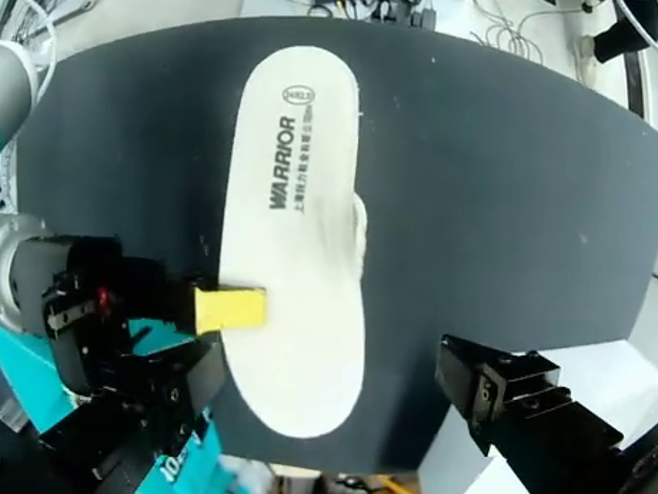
- the bench at pixel [505, 172] depth estimate: 28.7 centimeters
- farther one between the point at [383, 387] and the point at [494, 27]: the point at [494, 27]
- camera distance difference the point at [558, 84] vs the point at [217, 381]: 15.3 centimeters
- the point at [107, 186] camera distance: 30.5 centimeters
